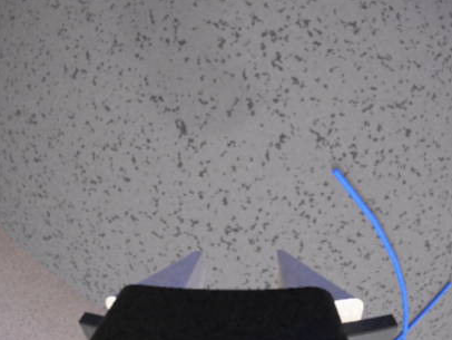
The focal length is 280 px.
What is the Euclidean distance from the gripper fingertips to the surface at column 413, row 181? Use millimetres. 185 millimeters
